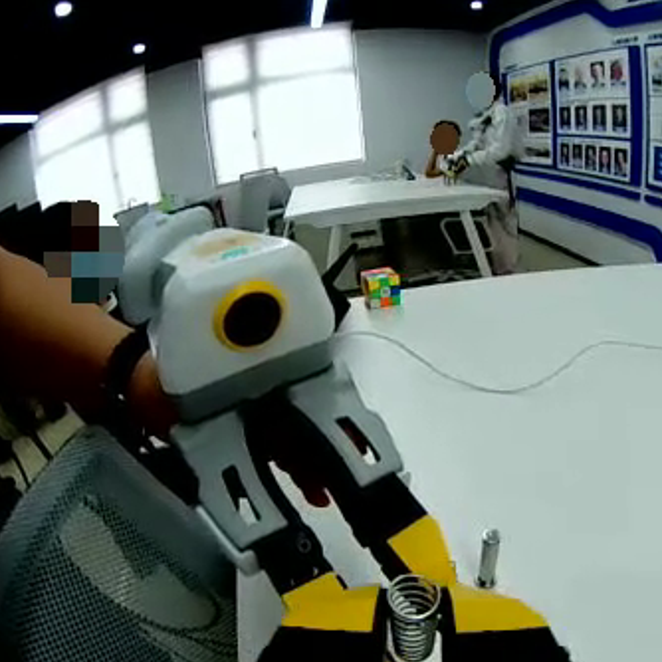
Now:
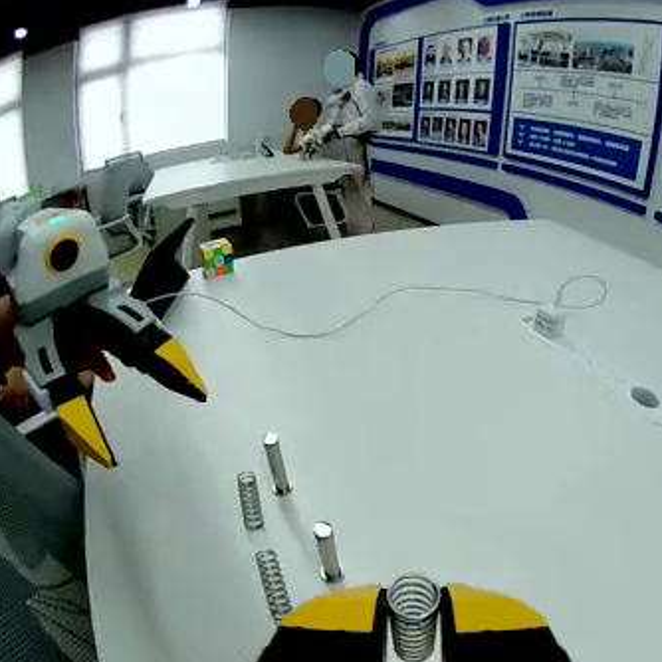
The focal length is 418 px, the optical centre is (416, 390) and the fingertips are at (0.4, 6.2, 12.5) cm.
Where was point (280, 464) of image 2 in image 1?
[493, 563]
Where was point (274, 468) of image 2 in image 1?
[485, 565]
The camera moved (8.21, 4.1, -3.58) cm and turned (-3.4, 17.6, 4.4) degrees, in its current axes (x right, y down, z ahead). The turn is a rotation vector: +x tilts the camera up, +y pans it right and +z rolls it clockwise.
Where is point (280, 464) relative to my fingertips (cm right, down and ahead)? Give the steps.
In image 1: (493, 563)
Lens distortion: too large to triangulate
Estimated depth ~ 30.3 cm
Right of the camera ~ -10.3 cm
Down from the camera ~ 5.7 cm
Offset = (right, down, depth) - fingertips = (-10.3, 5.7, 30.3) - (0.4, 6.2, 12.5) = (-10.7, -0.5, 17.8) cm
Between the fingers? no
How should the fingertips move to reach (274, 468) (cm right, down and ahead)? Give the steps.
In image 1: (485, 565)
Lens distortion: too large to triangulate
Estimated depth ~ 30.5 cm
Right of the camera ~ -10.9 cm
Down from the camera ~ 6.0 cm
Offset = (right, down, depth) - fingertips = (-10.9, 6.0, 30.5) - (0.4, 6.2, 12.5) = (-11.3, -0.2, 18.0) cm
Between the fingers? no
